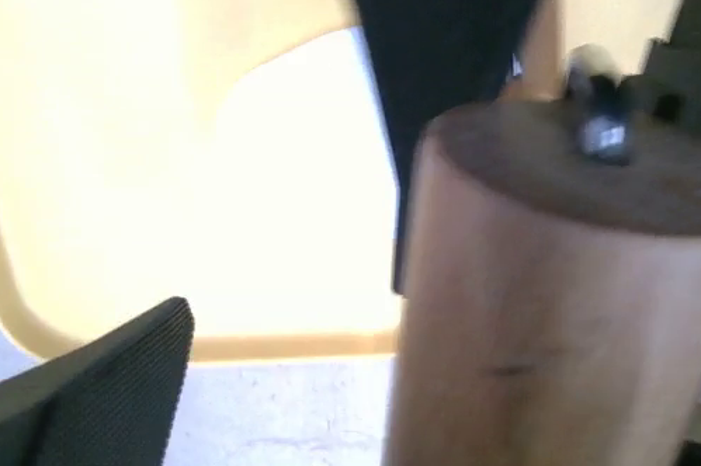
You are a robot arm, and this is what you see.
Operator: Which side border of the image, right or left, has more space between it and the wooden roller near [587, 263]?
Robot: left
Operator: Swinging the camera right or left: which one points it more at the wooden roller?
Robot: right
